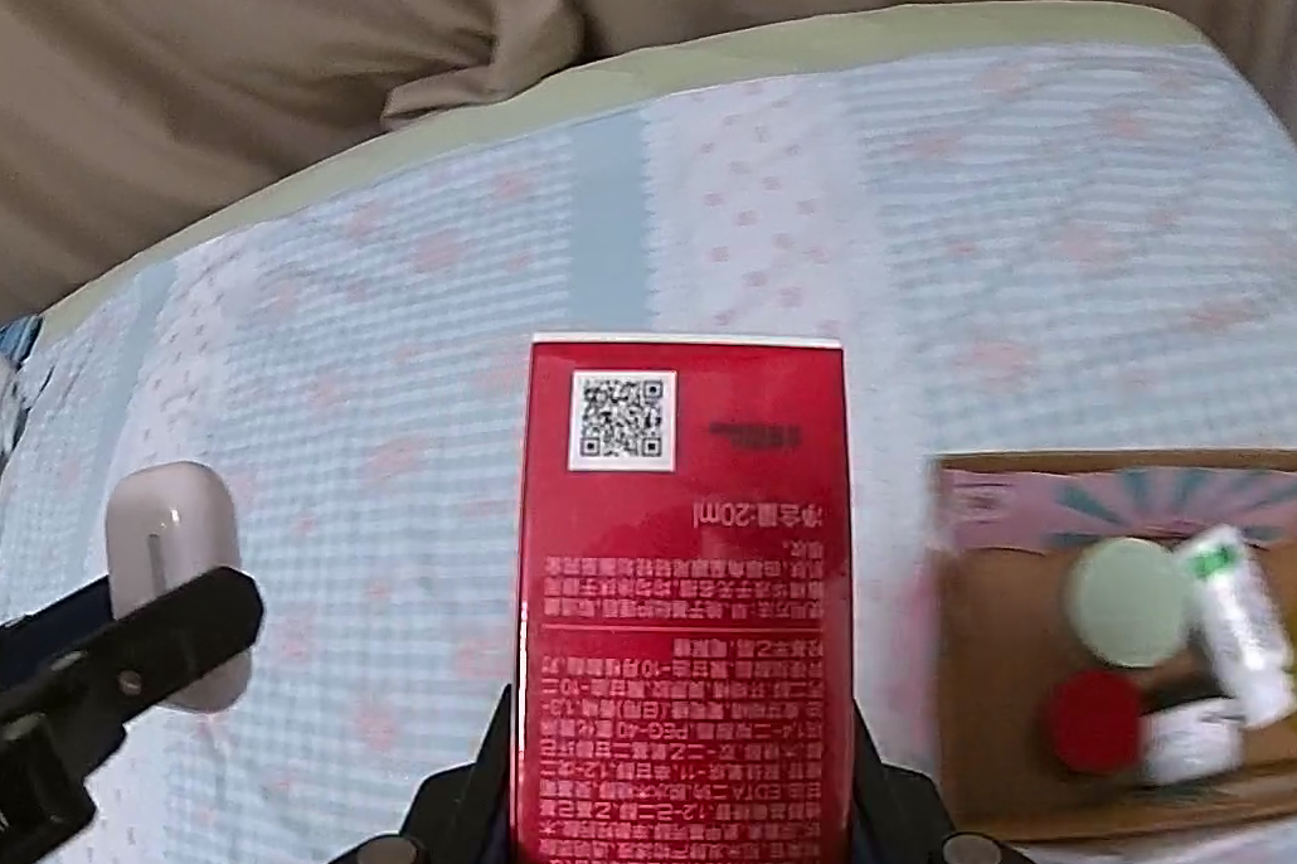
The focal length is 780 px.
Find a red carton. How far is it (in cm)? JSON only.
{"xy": [680, 723], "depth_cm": 7.8}
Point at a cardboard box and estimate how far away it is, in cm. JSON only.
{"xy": [1225, 805], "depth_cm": 24.4}
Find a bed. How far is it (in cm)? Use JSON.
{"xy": [419, 358], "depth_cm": 56.3}
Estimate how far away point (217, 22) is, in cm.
58.3
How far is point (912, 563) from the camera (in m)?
0.403
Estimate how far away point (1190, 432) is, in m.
0.379
